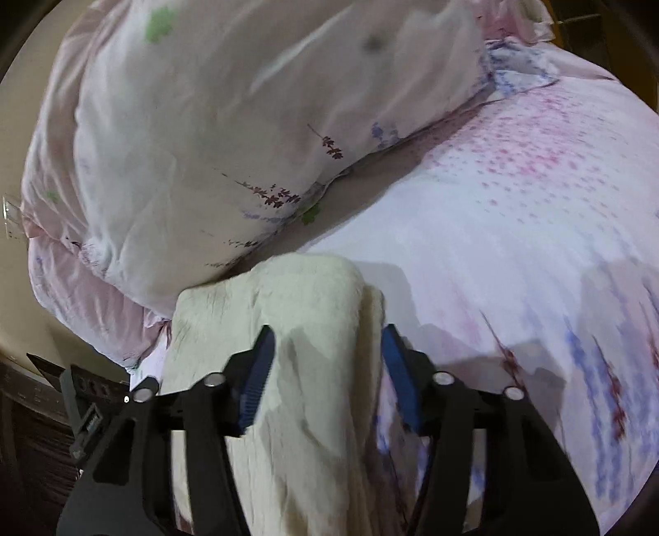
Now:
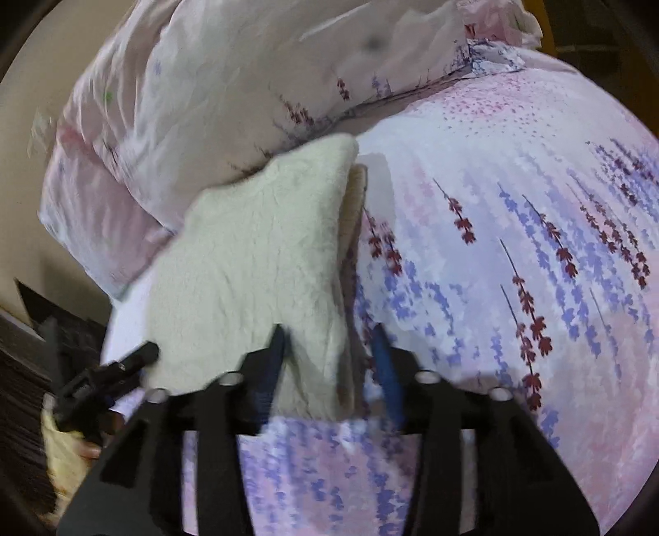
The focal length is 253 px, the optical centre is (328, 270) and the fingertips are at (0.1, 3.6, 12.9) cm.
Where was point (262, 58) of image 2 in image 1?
[200, 139]
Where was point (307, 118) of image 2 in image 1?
[290, 197]
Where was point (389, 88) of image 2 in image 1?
[397, 134]
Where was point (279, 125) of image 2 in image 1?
[254, 215]
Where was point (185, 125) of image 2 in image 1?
[138, 234]
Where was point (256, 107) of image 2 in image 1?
[216, 203]
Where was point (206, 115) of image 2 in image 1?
[158, 220]
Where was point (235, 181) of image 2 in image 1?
[219, 279]
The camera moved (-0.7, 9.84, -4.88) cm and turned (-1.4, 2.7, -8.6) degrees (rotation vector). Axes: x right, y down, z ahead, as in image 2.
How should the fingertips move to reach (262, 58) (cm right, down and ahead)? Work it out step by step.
Same point in image 1: (200, 139)
Lens distortion: too large to triangulate
Depth by eye ≈ 16.0 cm
Right of the camera ≈ -5.9 cm
Down from the camera ≈ -18.8 cm
From the fingertips = (right, down, depth) - fingertips = (-5.9, -18.8, 16.0) - (0.1, 3.6, 12.9) = (-6.0, -22.4, 3.1) cm
Between the fingers? no
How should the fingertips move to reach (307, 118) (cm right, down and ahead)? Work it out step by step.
Same point in image 1: (290, 197)
Lens distortion: too large to triangulate
Depth by eye ≈ 23.8 cm
Right of the camera ≈ -2.3 cm
Down from the camera ≈ -16.4 cm
From the fingertips = (right, down, depth) - fingertips = (-2.3, -16.4, 23.8) - (0.1, 3.6, 12.9) = (-2.4, -20.0, 10.9) cm
Between the fingers? no
